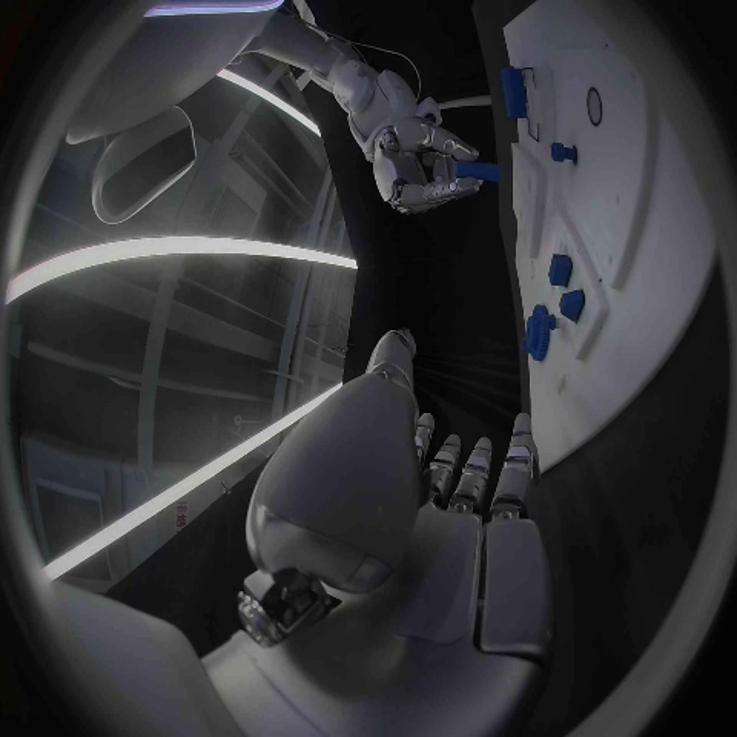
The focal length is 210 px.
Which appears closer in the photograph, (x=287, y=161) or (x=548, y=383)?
(x=548, y=383)

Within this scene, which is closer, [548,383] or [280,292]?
[548,383]

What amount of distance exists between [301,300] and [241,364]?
2.705ft

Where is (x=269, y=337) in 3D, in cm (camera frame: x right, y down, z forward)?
(-111.0, -28.5, 209.6)

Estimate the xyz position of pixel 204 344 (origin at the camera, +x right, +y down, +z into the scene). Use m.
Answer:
(-1.541, -0.185, 1.556)

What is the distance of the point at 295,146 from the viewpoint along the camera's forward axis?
2.076 meters

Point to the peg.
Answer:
(478, 169)

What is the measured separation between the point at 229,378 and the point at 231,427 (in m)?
0.426

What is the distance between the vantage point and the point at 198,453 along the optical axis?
1587 mm

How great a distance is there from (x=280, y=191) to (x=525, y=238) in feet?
9.351

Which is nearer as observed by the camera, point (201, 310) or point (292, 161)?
point (201, 310)

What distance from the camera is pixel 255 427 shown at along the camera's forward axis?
205.1 cm

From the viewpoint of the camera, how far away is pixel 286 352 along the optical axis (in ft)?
6.750

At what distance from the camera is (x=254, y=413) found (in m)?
2.034

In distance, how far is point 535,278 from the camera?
206 mm

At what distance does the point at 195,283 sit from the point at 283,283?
0.969m

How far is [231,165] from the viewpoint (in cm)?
155.6

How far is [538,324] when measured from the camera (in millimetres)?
172
